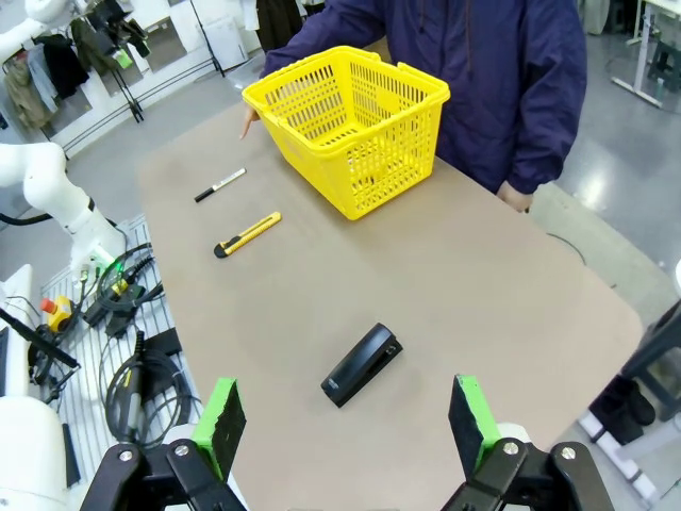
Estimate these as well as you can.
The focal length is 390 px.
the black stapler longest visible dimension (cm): 11.3
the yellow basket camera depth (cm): 85.5
